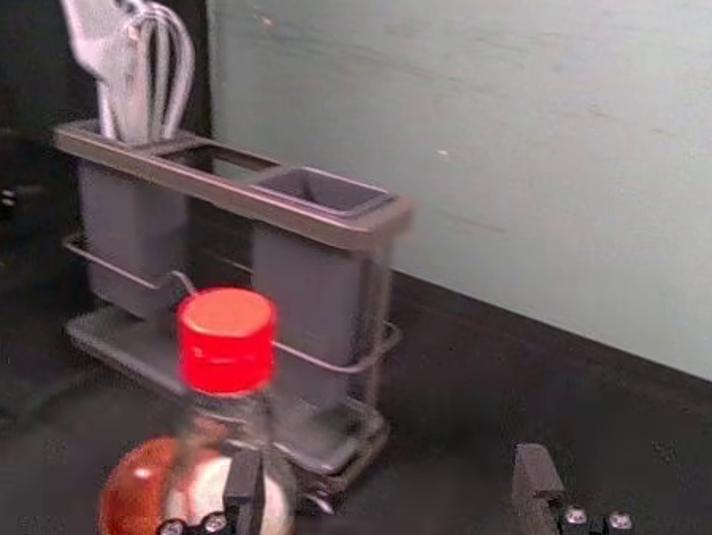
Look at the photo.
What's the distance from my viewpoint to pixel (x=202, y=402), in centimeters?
19.3
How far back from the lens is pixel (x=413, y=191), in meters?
0.923
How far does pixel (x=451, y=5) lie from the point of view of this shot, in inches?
31.3
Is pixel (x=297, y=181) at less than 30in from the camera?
Yes
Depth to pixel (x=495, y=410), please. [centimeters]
44.7
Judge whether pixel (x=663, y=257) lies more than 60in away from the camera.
No
